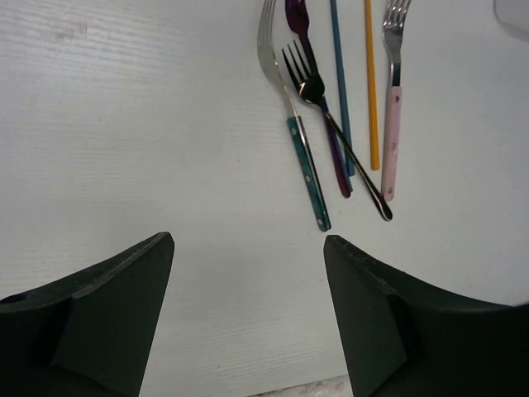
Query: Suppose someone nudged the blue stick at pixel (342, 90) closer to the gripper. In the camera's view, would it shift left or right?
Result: left
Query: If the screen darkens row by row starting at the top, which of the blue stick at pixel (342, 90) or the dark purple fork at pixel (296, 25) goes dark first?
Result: the dark purple fork
